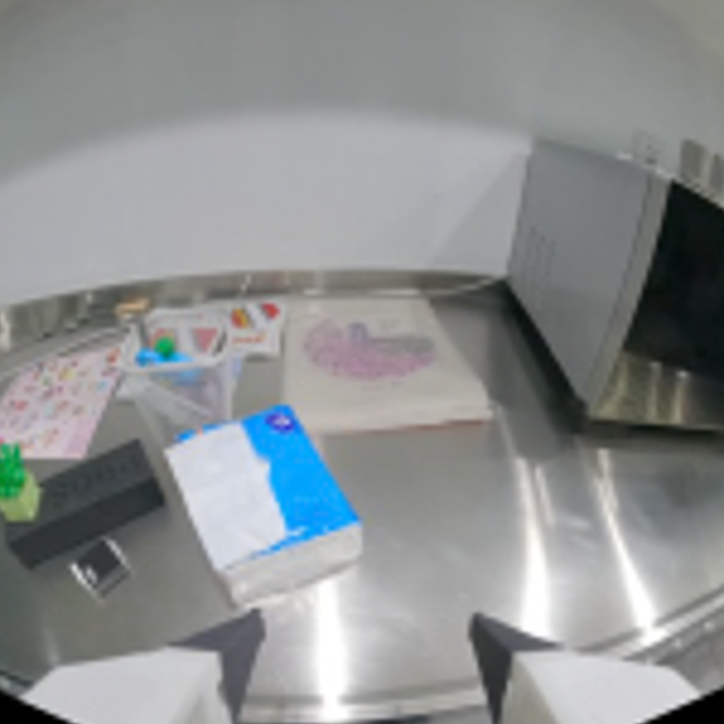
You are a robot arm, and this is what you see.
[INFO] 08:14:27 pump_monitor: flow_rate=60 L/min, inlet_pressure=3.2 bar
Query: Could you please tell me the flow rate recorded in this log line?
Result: 60 L/min
Query: The steel microwave at [673, 292] or the green cactus at [7, 475], farther from camera?
Result: the steel microwave
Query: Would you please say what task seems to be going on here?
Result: A gripper appears to be positioned over a metal counter, perhaps to pick up or move one of the items on it.
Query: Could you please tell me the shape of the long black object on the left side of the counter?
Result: A rectangular block
Query: Tell me how far it is between the steel microwave at [673, 292] and point [571, 649].
Result: about 0.430 m
Query: From the camera, how far is the pink-patterned sheet at [378, 364]?
Result: about 0.511 m
Query: Depth estimate for the black block at [89, 504], please.
Result: about 0.274 m
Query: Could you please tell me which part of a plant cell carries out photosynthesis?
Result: The chloroplast
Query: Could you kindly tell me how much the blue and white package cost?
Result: I'm sorry, but the photo can't show how much the package cost.
